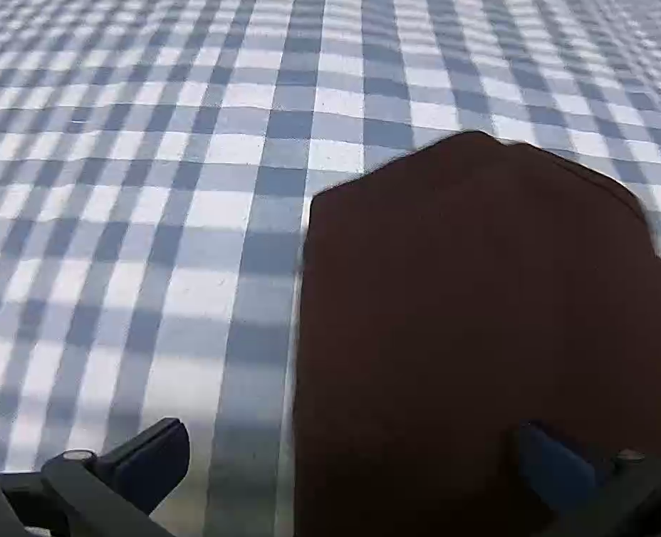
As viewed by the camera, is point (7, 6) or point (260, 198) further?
point (7, 6)

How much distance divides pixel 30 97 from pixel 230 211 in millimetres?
200

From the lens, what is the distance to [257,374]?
0.228 meters

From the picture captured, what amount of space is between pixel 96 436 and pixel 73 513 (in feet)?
0.475

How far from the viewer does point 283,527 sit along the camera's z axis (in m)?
0.191

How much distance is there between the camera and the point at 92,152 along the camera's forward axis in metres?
0.301

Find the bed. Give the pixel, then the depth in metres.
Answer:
(64, 160), 0.296 metres

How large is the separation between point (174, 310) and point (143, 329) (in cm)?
1.7

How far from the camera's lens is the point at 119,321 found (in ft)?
0.776

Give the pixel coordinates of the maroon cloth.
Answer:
[491,317]

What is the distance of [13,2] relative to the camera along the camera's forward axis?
1.410ft

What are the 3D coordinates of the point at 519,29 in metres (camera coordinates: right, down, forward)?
(0.181, -0.236, 0.459)

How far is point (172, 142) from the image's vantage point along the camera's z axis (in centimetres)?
31.1

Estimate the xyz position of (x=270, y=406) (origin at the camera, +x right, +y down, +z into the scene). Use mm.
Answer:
(-26, 58, 220)

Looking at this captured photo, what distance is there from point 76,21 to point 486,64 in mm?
359

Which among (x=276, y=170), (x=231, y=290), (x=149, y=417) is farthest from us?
(x=276, y=170)

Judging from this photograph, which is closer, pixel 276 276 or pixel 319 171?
pixel 276 276

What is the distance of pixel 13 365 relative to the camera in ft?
0.710

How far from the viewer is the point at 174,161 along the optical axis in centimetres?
30.1
